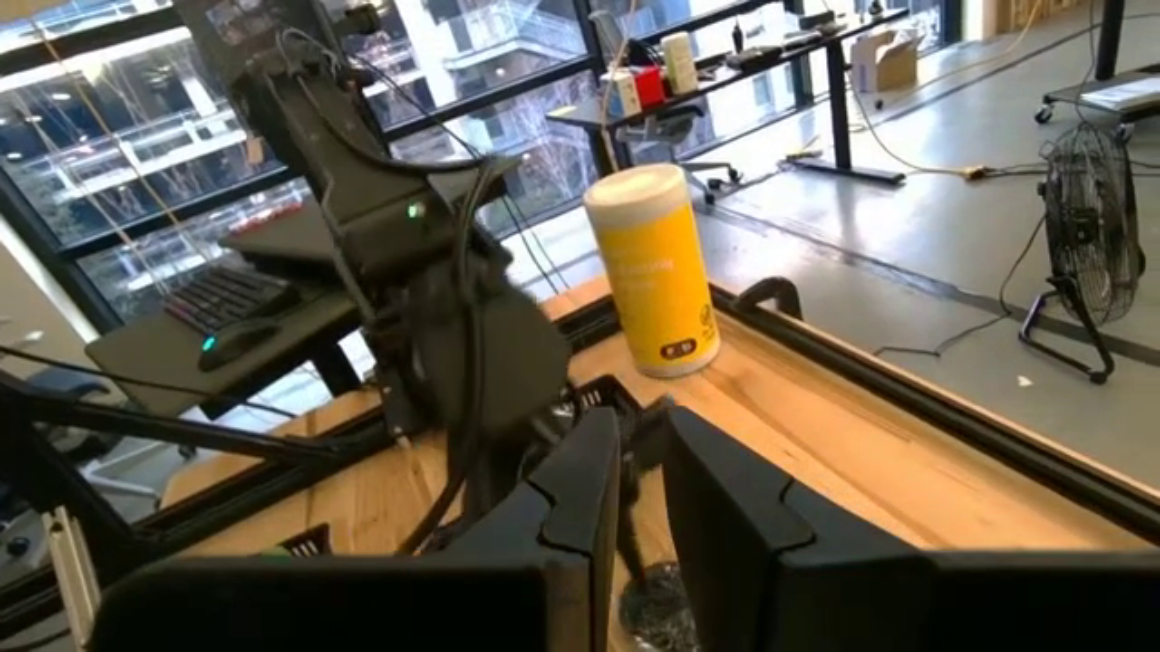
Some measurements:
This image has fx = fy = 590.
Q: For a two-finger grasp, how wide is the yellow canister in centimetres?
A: 9.6 cm
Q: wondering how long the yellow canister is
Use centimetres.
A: 22.8 cm
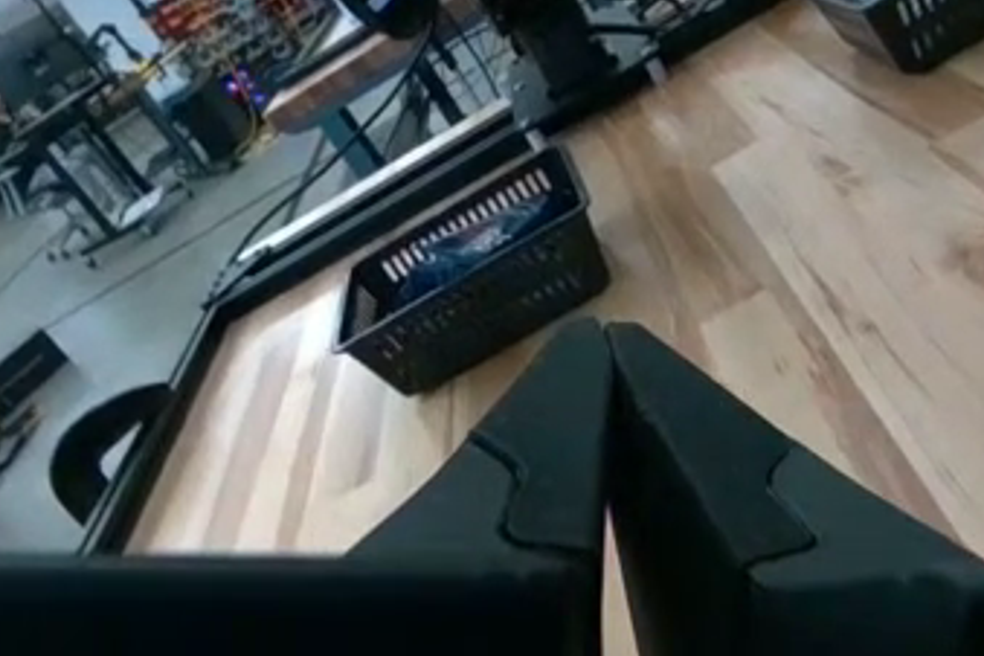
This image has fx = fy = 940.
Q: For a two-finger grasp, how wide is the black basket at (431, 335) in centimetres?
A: 14.1 cm
